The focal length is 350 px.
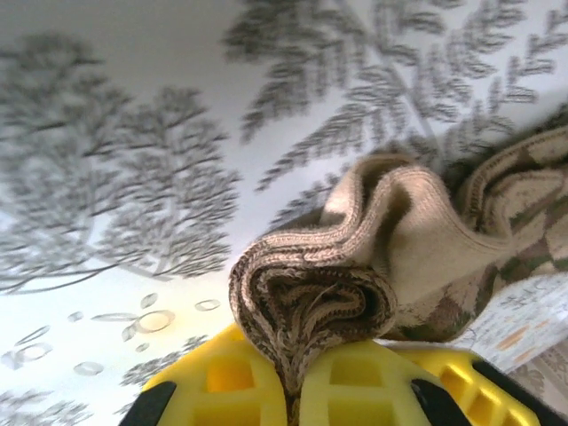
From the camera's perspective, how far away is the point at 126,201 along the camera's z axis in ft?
0.201

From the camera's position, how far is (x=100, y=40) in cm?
4.4

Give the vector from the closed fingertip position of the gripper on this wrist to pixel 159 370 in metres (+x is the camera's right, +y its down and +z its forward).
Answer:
(-0.041, 0.014, 0.012)

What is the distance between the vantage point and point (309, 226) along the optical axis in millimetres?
87

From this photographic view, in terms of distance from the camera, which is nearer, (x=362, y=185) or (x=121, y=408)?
(x=362, y=185)

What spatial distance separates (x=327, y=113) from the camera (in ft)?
0.217

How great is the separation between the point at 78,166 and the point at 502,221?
0.331ft

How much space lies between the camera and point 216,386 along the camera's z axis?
7.1 cm

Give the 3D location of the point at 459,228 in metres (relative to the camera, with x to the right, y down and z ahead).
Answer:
(0.041, 0.004, 0.082)

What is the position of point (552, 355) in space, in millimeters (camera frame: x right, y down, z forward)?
(499, 267, 643)

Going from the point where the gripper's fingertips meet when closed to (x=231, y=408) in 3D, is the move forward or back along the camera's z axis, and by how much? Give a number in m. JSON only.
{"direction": "back", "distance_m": 0.035}

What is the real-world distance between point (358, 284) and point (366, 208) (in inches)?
0.72

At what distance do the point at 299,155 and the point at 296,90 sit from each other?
0.014 metres

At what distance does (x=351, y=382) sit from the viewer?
7.2 centimetres

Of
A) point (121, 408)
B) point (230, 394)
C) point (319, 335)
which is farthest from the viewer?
point (121, 408)

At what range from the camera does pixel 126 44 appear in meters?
0.045

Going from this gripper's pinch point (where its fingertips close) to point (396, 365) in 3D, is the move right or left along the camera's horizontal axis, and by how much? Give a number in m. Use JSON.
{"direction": "right", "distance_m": 0.020}

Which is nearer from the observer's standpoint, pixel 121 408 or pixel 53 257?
pixel 53 257

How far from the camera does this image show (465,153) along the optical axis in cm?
9.4

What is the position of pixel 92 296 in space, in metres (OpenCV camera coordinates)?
(-0.042, 0.018, 0.073)

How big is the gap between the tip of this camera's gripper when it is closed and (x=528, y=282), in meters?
0.202

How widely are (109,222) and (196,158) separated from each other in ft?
0.065

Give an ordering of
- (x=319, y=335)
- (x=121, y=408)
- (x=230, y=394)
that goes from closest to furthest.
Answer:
1. (x=230, y=394)
2. (x=319, y=335)
3. (x=121, y=408)

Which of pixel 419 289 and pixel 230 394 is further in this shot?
pixel 419 289

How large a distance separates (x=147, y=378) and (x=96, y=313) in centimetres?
4.0

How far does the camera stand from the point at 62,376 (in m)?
0.088
